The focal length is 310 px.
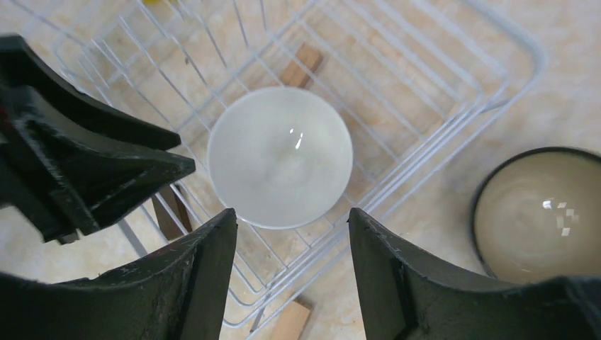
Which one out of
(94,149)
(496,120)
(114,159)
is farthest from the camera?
(496,120)

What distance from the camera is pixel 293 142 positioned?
0.29m

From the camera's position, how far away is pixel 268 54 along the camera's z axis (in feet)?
1.17

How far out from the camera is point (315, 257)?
31.6 cm

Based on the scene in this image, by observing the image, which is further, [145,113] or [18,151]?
[145,113]

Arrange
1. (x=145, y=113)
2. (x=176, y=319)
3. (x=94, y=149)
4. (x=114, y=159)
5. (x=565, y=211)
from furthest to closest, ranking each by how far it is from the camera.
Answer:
1. (x=145, y=113)
2. (x=565, y=211)
3. (x=114, y=159)
4. (x=94, y=149)
5. (x=176, y=319)

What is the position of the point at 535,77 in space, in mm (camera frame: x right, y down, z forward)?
(237, -95, 305)

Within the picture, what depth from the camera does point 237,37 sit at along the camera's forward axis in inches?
14.50

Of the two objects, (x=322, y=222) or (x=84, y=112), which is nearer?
(x=84, y=112)

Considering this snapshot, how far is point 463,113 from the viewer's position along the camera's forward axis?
310mm

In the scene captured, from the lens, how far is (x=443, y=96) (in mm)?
316

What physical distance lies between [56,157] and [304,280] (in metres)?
0.24

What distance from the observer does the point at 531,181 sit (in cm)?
25.7

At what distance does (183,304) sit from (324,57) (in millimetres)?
318

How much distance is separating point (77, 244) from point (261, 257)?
236 millimetres

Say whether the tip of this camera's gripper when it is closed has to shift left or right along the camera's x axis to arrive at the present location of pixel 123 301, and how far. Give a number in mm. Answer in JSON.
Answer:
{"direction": "left", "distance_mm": 26}

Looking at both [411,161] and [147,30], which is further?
[147,30]

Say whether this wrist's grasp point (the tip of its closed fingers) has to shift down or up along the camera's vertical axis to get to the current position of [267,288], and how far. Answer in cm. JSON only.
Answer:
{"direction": "down", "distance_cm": 10.2}

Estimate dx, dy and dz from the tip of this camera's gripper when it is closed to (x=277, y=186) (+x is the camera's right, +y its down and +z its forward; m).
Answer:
(-0.017, -0.007, 0.127)

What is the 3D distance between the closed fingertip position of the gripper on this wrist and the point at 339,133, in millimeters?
120

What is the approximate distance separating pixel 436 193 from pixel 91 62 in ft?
1.49

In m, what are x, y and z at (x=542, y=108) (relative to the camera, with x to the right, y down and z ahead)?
(0.237, -0.062, 0.297)

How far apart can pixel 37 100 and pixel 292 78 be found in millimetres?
232

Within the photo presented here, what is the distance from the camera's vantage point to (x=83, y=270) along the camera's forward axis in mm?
366

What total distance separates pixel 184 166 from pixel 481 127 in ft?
0.92

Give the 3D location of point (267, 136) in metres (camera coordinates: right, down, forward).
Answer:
(-0.030, -0.033, 0.282)

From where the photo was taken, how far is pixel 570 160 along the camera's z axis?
0.23 metres
